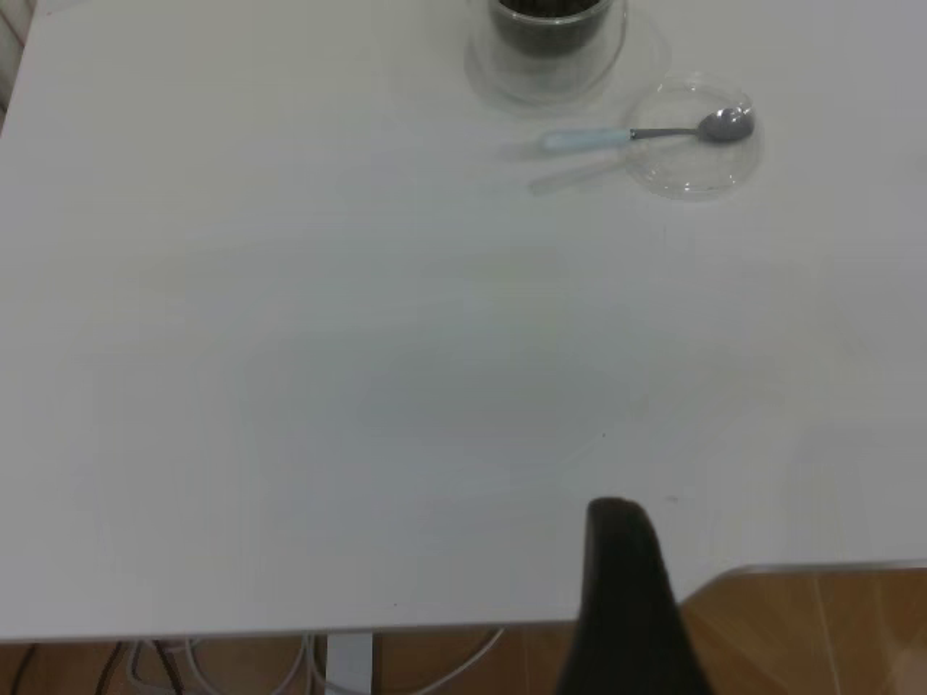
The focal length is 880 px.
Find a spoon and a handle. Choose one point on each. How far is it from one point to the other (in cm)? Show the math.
Spoon: pixel (732, 123), depth ≈ 56.9 cm
Handle: pixel (561, 141), depth ≈ 57.4 cm
Difference in the image plane ≈ 10.8 cm
Depth difference = 57.4 - 56.9 = 0.5 cm
Total distance = √(difference in the image plane² + depth difference²) = √(10.8² + 0.5²) = 10.8 cm
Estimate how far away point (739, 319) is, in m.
0.52
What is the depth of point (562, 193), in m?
0.56
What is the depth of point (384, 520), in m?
0.47
